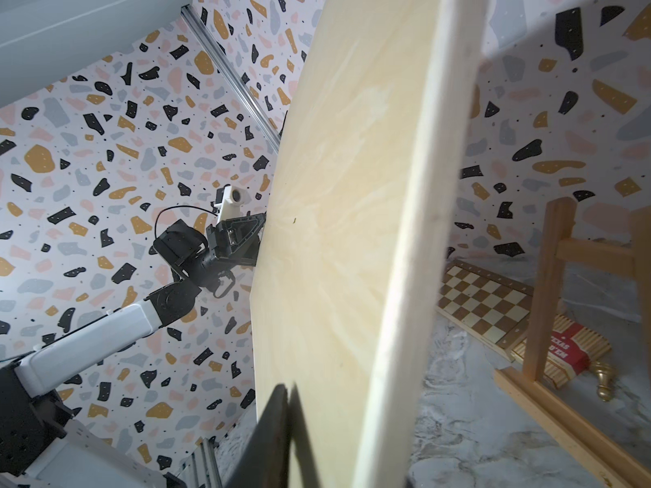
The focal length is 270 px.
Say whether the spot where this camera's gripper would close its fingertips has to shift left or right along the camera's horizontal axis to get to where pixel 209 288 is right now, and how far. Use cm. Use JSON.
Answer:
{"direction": "left", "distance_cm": 22.1}

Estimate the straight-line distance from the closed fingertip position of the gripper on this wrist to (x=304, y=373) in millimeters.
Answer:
9

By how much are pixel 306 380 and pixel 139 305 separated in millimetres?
464

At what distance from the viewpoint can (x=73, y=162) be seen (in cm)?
68.2

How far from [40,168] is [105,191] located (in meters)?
0.14

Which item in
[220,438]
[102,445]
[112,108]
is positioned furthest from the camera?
[220,438]

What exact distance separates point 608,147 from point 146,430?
1.11 metres

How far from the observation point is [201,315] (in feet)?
2.62

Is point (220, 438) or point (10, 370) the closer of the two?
point (10, 370)

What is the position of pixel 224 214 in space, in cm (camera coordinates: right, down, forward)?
(-18.7, -5.1, 49.9)

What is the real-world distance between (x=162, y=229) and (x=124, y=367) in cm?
35.4

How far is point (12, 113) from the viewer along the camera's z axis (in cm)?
63.4

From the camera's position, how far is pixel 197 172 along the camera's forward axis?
0.82 m

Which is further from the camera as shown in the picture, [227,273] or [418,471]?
[227,273]

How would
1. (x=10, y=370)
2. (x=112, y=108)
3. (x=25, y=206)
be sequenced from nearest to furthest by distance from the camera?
(x=10, y=370) → (x=25, y=206) → (x=112, y=108)

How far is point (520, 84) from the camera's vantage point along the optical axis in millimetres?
431

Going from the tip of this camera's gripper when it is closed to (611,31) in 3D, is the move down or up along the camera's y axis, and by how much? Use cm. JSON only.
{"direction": "up", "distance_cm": 29.0}

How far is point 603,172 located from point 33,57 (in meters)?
1.12

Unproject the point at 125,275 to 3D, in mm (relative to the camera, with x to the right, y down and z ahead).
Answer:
(-539, 79, 723)

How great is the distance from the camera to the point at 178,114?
801 millimetres

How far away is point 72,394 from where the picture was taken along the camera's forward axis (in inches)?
25.62

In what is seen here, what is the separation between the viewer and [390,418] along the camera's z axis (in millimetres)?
52

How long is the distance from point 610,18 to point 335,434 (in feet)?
1.71

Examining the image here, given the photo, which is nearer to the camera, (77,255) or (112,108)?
(77,255)

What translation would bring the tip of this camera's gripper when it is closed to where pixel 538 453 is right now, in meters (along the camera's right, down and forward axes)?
(0.259, 0.185, 0.244)

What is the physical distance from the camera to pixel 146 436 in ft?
2.36

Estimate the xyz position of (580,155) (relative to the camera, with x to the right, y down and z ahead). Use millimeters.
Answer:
(396, -129, 438)
